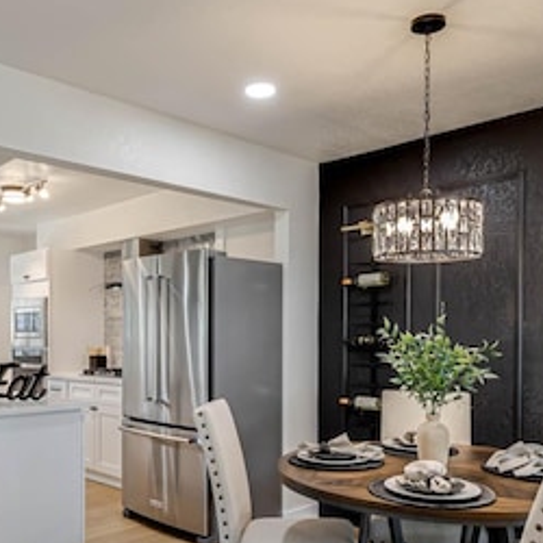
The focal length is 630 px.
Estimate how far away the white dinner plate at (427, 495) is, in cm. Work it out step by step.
Endpoints: (382, 488), (484, 491)
Actual size ≈ 33.2 cm
Size in pixels = √((484 - 382)² + (491 - 488)²) = 102 px
Depth = focal length × actual size / size in pixels = 630 × 33.2 / 102 = 205.1 cm
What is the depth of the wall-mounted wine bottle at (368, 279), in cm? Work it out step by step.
Endpoints: (340, 283), (391, 277)
Actual size ≈ 34.1 cm
Size in pixels = √((391 - 340)² + (283 - 277)²) = 51 px
Depth = focal length × actual size / size in pixels = 630 × 34.1 / 51 = 421.2 cm
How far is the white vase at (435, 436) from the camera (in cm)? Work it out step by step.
Endpoints: (433, 414), (433, 461)
Actual size ≈ 17.7 cm
Size in pixels = 461 - 414 = 47 px
Depth = focal length × actual size / size in pixels = 630 × 17.7 / 47 = 237.3 cm
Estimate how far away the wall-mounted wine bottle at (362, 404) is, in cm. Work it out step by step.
Endpoints: (337, 401), (381, 404)
Actual size ≈ 29.2 cm
Size in pixels = √((381 - 337)² + (404 - 401)²) = 44 px
Depth = focal length × actual size / size in pixels = 630 × 29.2 / 44 = 418.1 cm
